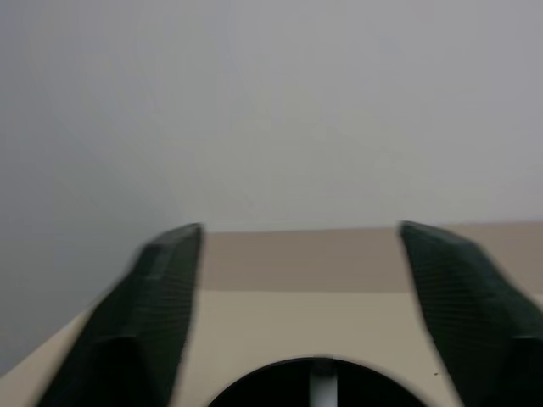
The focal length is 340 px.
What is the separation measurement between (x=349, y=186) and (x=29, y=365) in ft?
1.472

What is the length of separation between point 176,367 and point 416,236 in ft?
0.229

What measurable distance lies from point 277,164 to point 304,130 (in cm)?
6.9

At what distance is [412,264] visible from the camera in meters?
0.095

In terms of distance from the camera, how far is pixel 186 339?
82mm

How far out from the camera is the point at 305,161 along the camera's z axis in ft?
1.748

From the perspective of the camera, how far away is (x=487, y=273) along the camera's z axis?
66mm

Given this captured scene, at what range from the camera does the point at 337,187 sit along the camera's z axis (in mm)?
537

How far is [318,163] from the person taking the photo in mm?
530

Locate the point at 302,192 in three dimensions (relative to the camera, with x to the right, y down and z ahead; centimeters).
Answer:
(4.9, -2.0, 55.0)

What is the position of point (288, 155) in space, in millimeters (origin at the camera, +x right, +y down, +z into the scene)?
(25, -79, 534)

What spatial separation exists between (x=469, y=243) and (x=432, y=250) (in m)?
0.010

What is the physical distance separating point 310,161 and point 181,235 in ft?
1.508

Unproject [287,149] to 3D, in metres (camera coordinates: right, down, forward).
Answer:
(0.023, -0.088, 0.532)

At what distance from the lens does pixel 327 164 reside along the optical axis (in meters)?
0.527

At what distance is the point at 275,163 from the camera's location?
21.35 inches

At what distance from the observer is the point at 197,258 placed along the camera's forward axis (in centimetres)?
9.7
